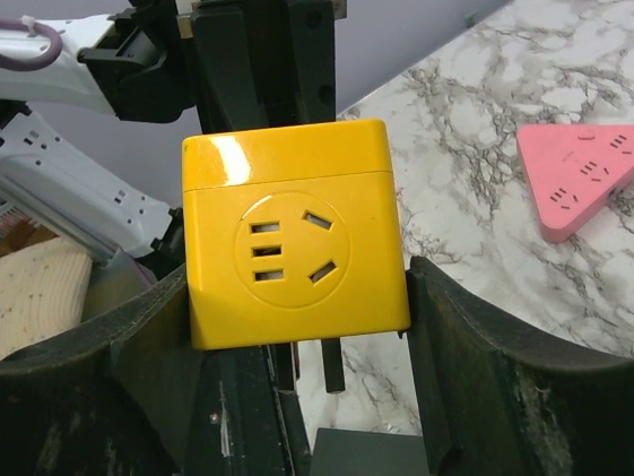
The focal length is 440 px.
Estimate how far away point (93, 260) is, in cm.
86.3
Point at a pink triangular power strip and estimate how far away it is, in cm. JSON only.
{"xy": [578, 165], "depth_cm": 44.7}
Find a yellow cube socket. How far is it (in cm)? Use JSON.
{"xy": [294, 230], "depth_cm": 11.7}
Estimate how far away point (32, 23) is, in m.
0.334
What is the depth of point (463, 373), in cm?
8.2
